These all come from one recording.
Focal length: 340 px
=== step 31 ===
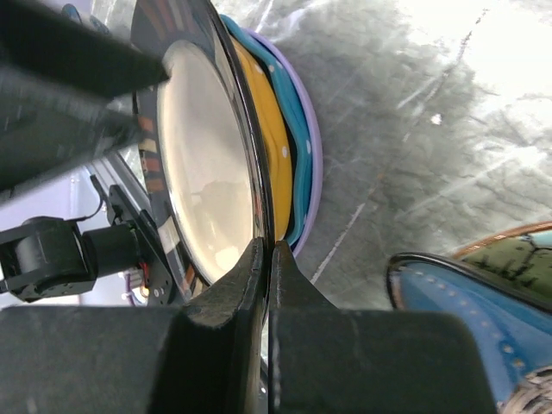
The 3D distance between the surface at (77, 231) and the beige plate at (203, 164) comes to 11.1 inches.
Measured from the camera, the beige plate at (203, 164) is 8.5 inches away.
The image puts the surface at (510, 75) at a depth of 6.0 inches.
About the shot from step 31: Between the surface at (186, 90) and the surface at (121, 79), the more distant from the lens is the surface at (186, 90).
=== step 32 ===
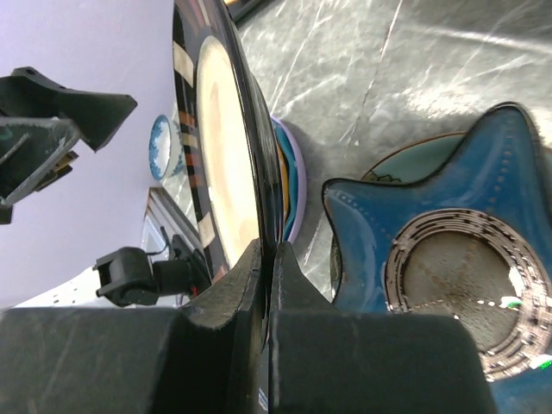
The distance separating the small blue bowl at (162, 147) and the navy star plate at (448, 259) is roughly 22.5 inches.
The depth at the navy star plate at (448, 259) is 8.5 inches.
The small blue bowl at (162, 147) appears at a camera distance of 25.7 inches.
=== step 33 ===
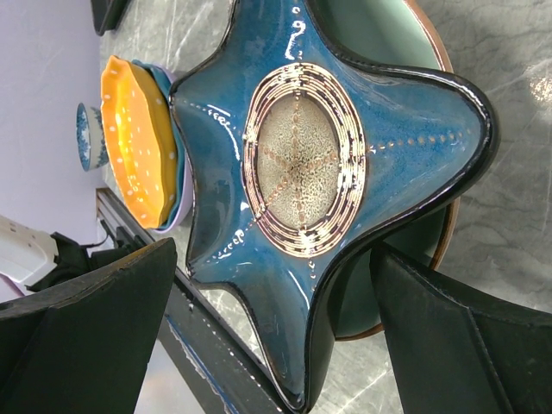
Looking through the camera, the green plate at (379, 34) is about 5.2 inches away.
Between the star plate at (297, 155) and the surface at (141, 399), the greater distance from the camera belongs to the surface at (141, 399).
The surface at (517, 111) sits 5.6 inches from the camera.
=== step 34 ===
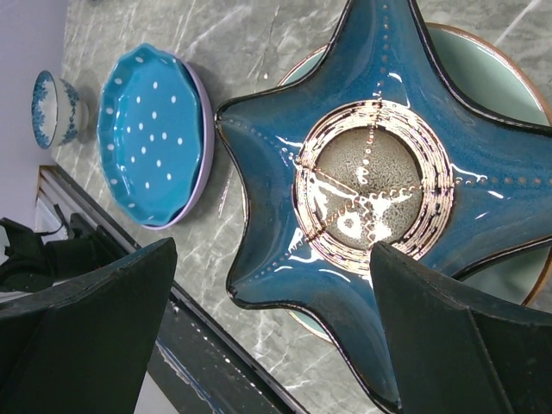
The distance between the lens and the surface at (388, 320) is 4.8 inches.
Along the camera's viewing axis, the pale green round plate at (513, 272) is 6.2 inches out.
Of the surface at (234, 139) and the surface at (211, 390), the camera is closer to the surface at (234, 139).
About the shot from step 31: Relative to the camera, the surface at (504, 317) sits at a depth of 4.5 inches.
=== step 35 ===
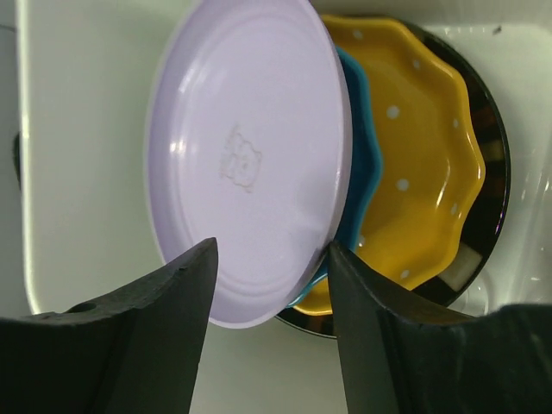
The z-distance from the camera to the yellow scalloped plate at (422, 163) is 8.0 inches.
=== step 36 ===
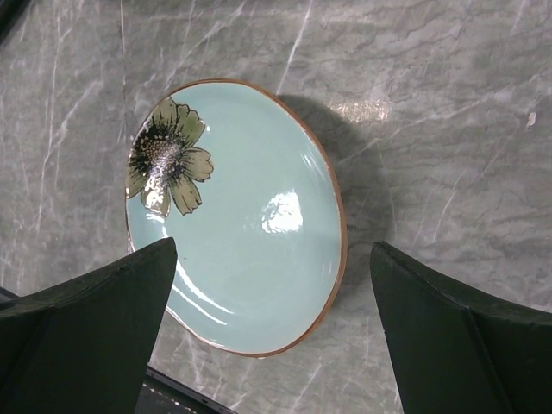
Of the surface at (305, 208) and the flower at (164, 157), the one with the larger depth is the flower at (164, 157).
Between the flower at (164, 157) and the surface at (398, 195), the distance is 7.1 inches.
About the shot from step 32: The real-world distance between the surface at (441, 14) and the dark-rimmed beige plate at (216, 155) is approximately 8.4 inches.
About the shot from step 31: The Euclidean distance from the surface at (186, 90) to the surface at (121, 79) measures 1.5 inches.
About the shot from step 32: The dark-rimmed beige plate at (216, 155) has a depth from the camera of 10.3 inches.
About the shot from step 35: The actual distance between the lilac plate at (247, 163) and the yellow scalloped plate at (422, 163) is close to 4.2 inches.
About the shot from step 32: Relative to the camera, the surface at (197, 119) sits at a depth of 10.6 inches.
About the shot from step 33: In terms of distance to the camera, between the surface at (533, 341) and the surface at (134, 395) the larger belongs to the surface at (134, 395).
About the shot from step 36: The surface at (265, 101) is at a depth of 8.0 inches.
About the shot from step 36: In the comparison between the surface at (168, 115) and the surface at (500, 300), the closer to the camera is the surface at (500, 300).
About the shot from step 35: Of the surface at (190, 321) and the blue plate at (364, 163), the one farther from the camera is the blue plate at (364, 163).
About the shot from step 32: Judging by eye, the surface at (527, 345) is 7.1 inches from the camera.
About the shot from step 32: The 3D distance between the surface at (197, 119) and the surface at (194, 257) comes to 15.4 inches.
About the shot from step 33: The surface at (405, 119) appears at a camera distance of 4.7 inches.
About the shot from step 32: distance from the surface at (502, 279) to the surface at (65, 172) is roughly 14.6 inches
